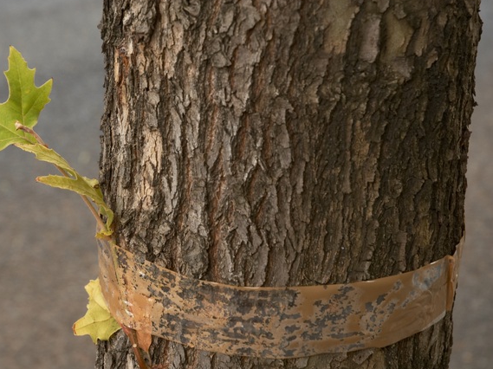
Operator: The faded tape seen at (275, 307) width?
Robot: 4.3 cm
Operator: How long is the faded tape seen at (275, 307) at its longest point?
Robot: 21.4 cm
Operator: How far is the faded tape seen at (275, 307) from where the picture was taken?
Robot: 71.9 cm
